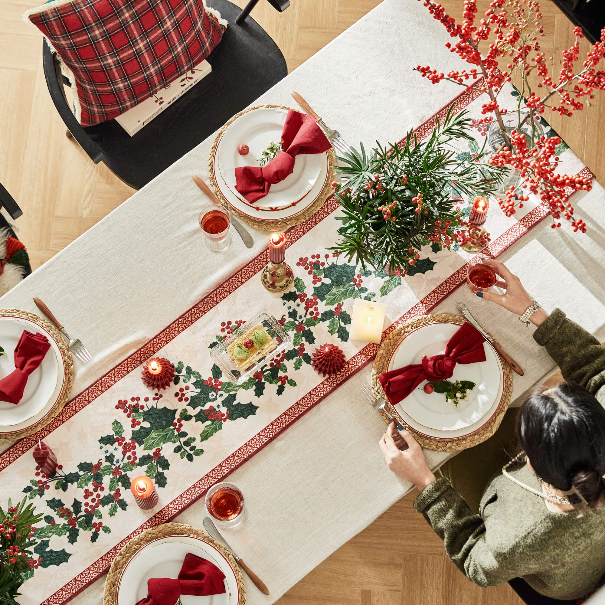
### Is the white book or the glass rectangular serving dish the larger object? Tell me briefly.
Going with the white book.

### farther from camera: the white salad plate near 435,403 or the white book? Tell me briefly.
The white book, I'd say.

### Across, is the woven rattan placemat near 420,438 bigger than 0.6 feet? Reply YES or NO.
YES.

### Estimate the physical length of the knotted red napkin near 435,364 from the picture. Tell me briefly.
Somewhere around 0.8 feet.

